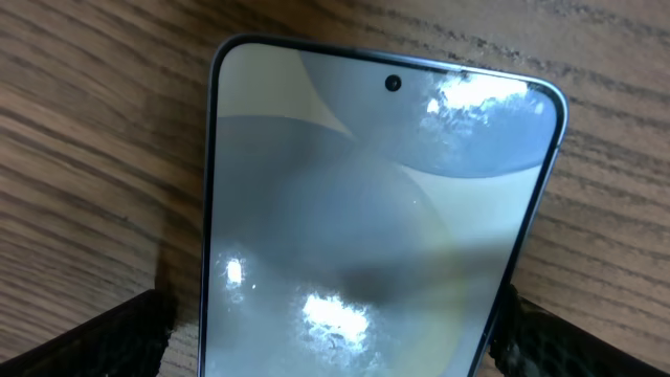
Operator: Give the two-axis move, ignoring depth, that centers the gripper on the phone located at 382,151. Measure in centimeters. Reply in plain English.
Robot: Needs 1.2 cm to the right and 4.6 cm up to point at the phone located at 382,151.
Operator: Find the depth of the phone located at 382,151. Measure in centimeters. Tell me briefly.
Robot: Its depth is about 7.8 cm.
